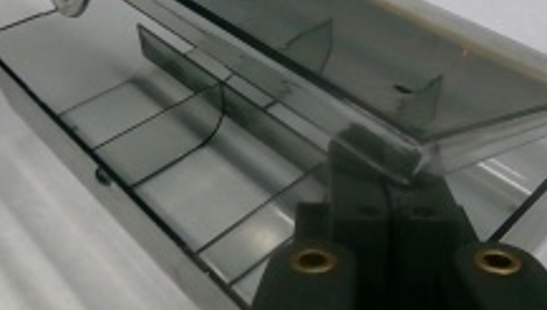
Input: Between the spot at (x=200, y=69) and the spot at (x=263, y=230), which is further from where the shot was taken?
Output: The spot at (x=200, y=69)
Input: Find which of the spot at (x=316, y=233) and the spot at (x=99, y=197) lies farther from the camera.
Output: The spot at (x=99, y=197)
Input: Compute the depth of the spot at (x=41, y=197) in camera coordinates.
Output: 0.210 meters
